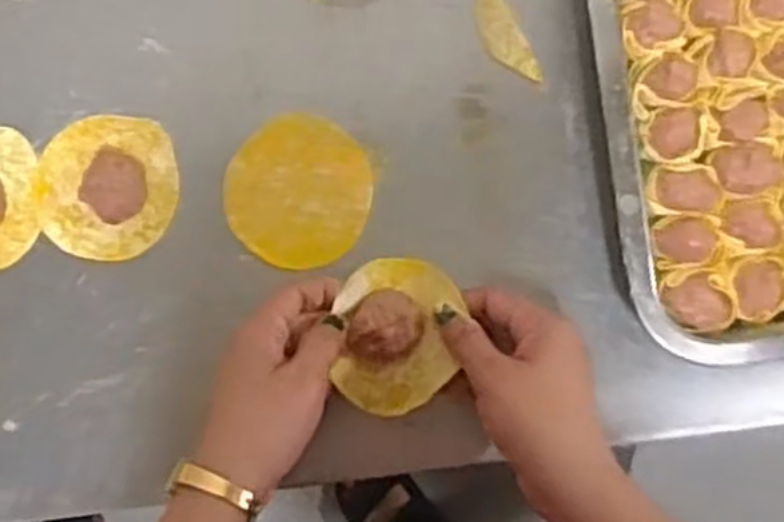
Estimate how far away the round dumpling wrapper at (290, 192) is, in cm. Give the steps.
Edge pixels: (299, 113), (299, 272)
Real span ≈ 9.0 cm
Span in pixels = 272 - 113 = 159 px
Focal length ≈ 970 px
Depth = focal length × real span / span in pixels = 970 × 9.0 / 159 = 54.9 cm
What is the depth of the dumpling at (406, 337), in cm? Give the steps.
Edge pixels: (397, 257), (397, 417)
Real span ≈ 8.3 cm
Span in pixels = 417 - 257 = 160 px
Depth = focal length × real span / span in pixels = 970 × 8.3 / 160 = 50.3 cm
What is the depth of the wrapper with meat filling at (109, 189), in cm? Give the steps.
Edge pixels: (109, 115), (109, 263)
Real span ≈ 8.3 cm
Span in pixels = 263 - 115 = 148 px
Depth = focal length × real span / span in pixels = 970 × 8.3 / 148 = 54.4 cm
